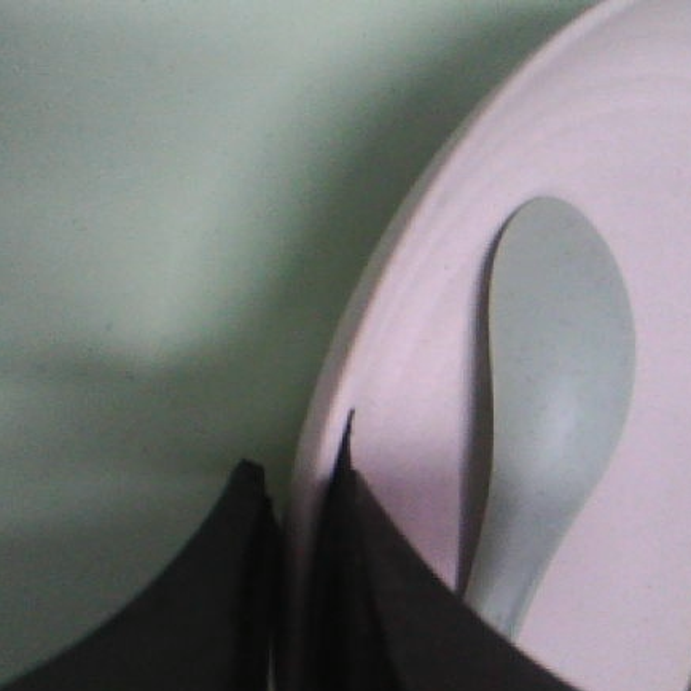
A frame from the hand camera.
Depth reading at the spoon located at (561,319)?
[a] 16.3 inches
[b] 6.3 inches
[c] 26.4 inches
[d] 10.1 inches
b
In the real world, how long is the spoon located at (561,319)?
[a] 3.0 inches
[b] 0.6 inches
[c] 1.4 inches
[d] 6.6 inches
a
